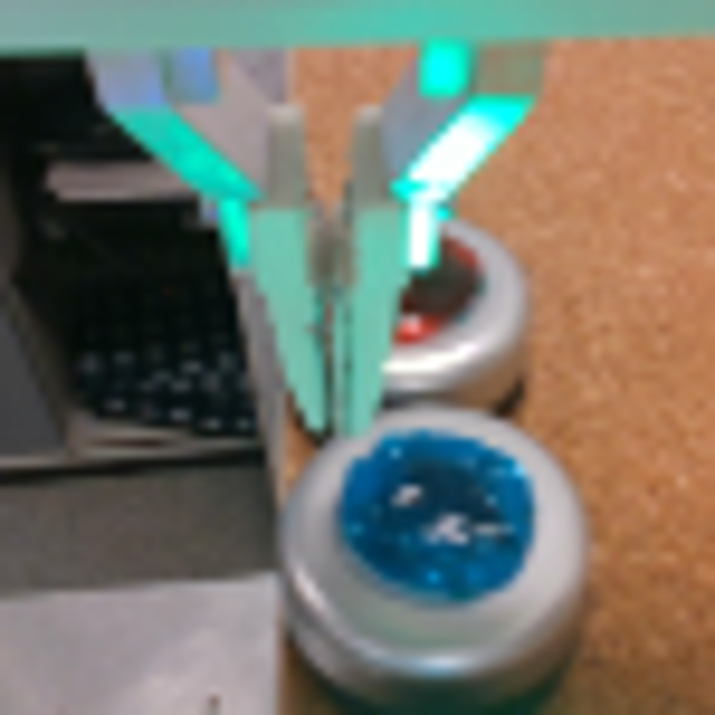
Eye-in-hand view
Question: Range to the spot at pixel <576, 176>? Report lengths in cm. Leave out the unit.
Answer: 34.9

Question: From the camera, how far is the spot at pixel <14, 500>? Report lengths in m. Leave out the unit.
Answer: 1.825

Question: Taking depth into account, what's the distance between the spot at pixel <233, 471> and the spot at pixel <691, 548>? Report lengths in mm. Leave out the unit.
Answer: 1627

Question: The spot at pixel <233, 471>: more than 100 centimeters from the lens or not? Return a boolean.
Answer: True

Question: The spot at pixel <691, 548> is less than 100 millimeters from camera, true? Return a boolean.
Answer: False

